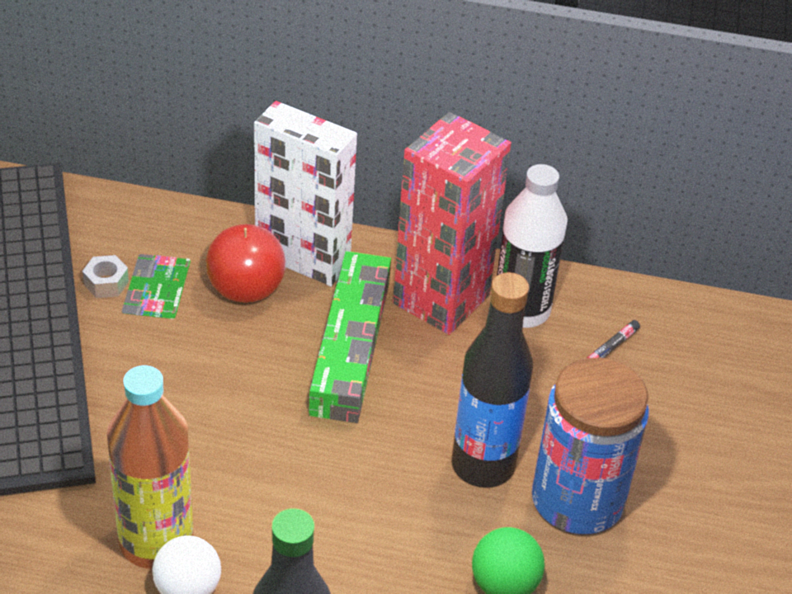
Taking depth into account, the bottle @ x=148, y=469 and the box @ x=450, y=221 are 1.3 feet apart.
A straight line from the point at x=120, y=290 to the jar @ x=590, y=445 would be 1.7 feet long.
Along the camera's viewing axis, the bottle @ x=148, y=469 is 4.2 feet out.
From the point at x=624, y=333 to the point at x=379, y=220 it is 1.9 feet.
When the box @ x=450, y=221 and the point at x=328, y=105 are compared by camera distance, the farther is the point at x=328, y=105.
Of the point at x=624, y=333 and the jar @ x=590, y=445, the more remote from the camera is the point at x=624, y=333.
